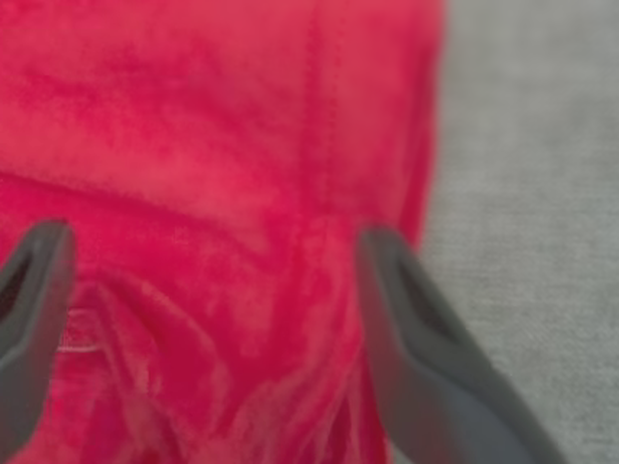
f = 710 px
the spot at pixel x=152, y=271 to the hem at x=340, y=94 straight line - 5 centimetres
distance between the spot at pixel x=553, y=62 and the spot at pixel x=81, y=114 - 9 centimetres
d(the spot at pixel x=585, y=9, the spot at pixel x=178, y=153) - 8 centimetres
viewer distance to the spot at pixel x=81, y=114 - 13 centimetres
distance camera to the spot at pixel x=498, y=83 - 14 centimetres
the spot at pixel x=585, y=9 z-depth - 14 centimetres
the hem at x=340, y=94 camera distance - 12 centimetres
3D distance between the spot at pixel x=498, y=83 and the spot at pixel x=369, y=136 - 3 centimetres
